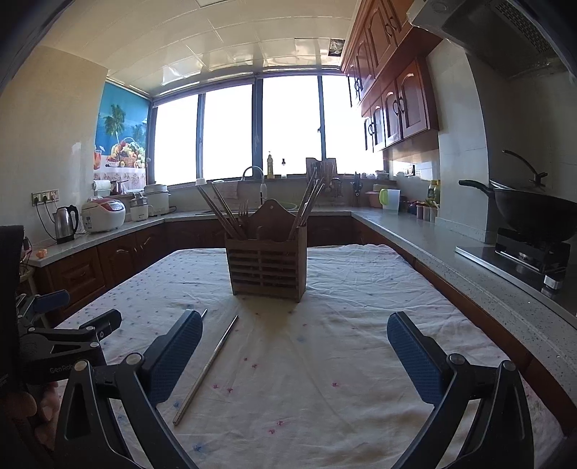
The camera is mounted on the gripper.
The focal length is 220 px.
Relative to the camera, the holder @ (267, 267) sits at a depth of 0.407 metres.
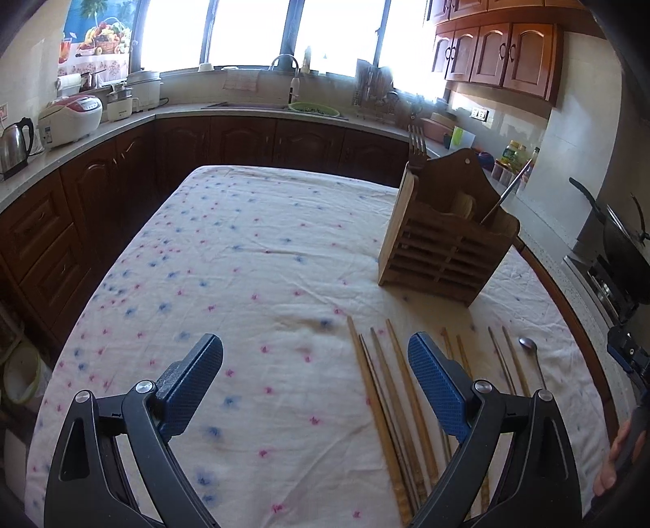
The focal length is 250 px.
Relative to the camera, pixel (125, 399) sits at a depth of 0.057 metres.
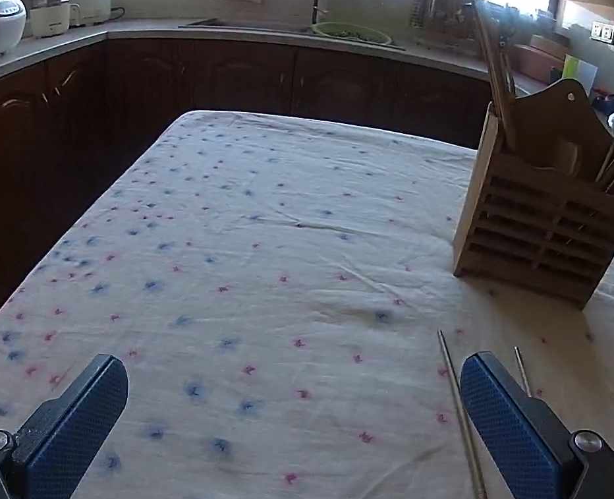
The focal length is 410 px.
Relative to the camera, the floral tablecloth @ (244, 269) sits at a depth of 0.311 metres.
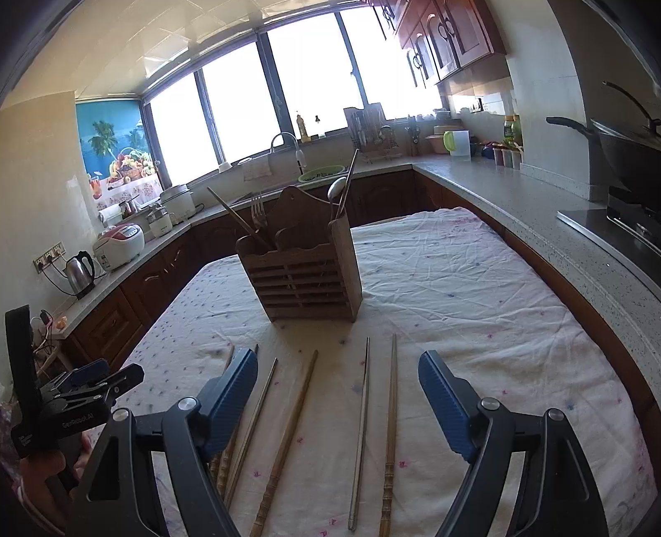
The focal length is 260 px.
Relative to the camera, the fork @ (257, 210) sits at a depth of 0.382 metres.
